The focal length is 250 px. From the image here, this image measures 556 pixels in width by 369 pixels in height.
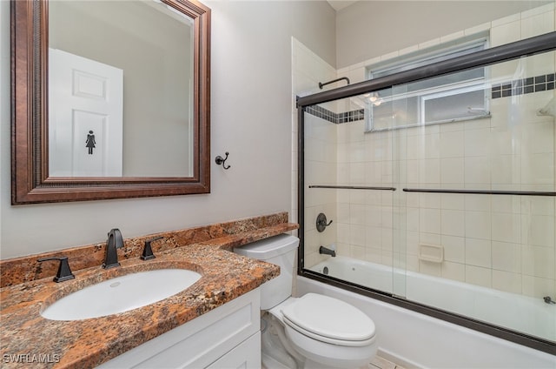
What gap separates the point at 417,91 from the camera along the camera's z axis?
70.7 inches

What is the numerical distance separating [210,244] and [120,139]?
60 centimetres

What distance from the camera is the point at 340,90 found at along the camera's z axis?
1793 millimetres

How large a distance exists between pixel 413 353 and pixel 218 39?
2.07 metres

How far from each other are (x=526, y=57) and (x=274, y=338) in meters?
2.03

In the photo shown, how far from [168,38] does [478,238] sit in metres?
2.30

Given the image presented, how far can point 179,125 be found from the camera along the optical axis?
1187 mm

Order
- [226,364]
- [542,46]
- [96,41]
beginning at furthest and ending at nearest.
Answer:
[542,46], [96,41], [226,364]

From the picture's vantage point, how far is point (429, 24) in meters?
1.96

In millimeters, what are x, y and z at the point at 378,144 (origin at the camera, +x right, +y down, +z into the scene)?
(849, -342, 2088)

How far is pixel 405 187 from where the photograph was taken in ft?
6.42

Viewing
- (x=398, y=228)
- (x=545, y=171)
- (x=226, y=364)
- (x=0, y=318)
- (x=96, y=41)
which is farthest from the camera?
(x=398, y=228)

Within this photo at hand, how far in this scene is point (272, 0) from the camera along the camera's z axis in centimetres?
170

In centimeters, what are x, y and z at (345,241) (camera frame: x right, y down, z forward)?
(62, 52, 227)

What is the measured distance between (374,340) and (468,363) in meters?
0.60

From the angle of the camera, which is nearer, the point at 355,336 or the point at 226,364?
the point at 226,364

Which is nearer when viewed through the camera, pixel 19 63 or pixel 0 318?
pixel 0 318

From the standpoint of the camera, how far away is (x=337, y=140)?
231 centimetres

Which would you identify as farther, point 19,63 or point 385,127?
point 385,127

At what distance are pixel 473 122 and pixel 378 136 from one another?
638 mm

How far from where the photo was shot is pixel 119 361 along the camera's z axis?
512mm

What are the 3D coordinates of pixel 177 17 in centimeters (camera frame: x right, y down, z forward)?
(-48, -79, 118)

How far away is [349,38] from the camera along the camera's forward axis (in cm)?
237
